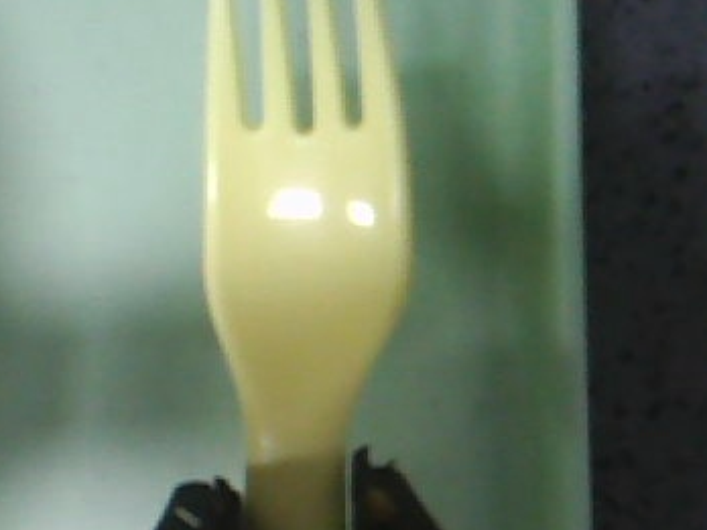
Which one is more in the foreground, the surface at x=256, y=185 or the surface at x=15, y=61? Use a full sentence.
In the depth comparison of the surface at x=256, y=185 and the surface at x=15, y=61, the closer one is the surface at x=256, y=185.
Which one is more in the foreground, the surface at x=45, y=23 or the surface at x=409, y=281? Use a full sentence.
In the depth comparison of the surface at x=45, y=23 and the surface at x=409, y=281, the closer one is the surface at x=409, y=281.
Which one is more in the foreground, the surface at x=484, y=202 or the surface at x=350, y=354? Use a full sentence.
In the depth comparison of the surface at x=484, y=202 and the surface at x=350, y=354, the closer one is the surface at x=350, y=354.
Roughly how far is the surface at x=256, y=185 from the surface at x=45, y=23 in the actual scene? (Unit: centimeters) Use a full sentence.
The vector from the surface at x=256, y=185 to the surface at x=45, y=23 has a length of 4.6 cm.
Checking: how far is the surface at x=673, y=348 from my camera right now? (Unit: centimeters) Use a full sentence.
The distance from the camera to the surface at x=673, y=348 is 14.6 cm.
